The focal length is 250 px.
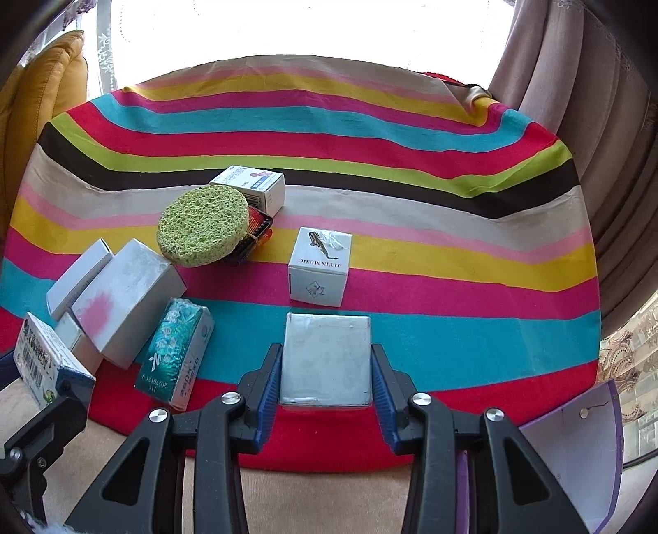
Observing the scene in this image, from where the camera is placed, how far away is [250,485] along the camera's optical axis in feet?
0.358

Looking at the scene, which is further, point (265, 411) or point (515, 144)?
point (515, 144)

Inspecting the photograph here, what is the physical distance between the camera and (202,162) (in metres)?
0.318

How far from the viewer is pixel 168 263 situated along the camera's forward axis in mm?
159

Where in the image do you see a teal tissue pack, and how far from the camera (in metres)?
(177,355), 0.130 metres

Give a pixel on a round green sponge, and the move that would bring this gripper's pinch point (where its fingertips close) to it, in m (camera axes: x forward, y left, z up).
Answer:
[204, 224], offset (0.041, 0.091, 0.081)

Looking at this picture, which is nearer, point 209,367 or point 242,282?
point 209,367

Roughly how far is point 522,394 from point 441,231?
196 mm

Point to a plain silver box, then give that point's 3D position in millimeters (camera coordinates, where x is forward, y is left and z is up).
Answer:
[326, 360], at (104, -1, -32)

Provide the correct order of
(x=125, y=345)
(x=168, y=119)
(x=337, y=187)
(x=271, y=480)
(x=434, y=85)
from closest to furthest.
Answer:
(x=271, y=480)
(x=125, y=345)
(x=337, y=187)
(x=168, y=119)
(x=434, y=85)

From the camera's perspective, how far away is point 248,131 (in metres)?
0.356

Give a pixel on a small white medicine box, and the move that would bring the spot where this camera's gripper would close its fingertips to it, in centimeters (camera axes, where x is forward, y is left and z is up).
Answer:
[251, 185], offset (8.6, 6.9, 12.8)

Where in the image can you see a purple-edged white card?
[576,448]

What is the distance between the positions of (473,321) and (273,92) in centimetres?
48.0

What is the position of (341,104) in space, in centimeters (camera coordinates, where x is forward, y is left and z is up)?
(37.5, -3.0, 32.7)

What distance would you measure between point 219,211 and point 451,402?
8.83 inches

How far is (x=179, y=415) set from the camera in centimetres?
7.0

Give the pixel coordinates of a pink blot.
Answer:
(96, 314)

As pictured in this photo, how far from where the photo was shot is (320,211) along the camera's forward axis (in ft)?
0.859

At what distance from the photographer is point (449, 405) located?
150 mm

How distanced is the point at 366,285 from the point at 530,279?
224 mm

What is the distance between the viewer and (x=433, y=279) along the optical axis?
22.0 centimetres

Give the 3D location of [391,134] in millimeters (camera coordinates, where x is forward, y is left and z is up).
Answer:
(375, -117, 261)
